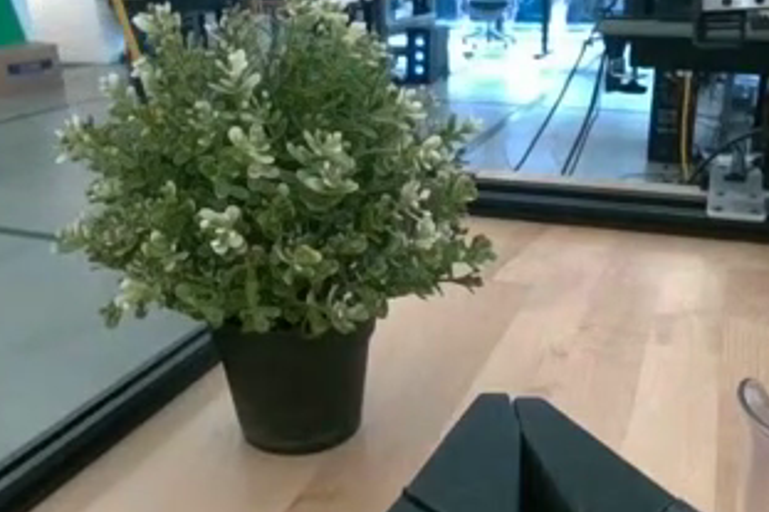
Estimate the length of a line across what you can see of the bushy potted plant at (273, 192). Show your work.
True span ≈ 13.8 cm
Edges: (174, 310), (386, 61)
Span in the image = √((386 - 174)² + (310 - 61)²) = 327 px
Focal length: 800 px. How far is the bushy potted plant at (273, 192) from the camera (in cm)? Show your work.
Distance = focal length × true span / span in the image = 800 × 13.8 / 327 = 33.8 cm
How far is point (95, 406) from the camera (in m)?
0.430
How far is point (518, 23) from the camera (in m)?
4.767
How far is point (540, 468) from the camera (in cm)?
8.5
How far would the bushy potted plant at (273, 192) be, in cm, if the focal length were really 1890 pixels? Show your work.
Distance = focal length × true span / span in the image = 1890 × 13.8 / 327 = 79.8 cm
